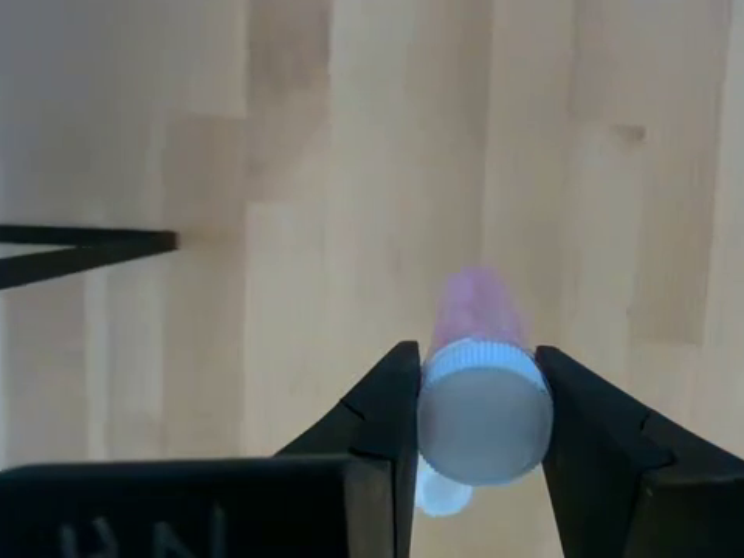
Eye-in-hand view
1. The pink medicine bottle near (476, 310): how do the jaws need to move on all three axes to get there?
left by 0.2 cm, then up by 1.2 cm, then forward by 0.5 cm
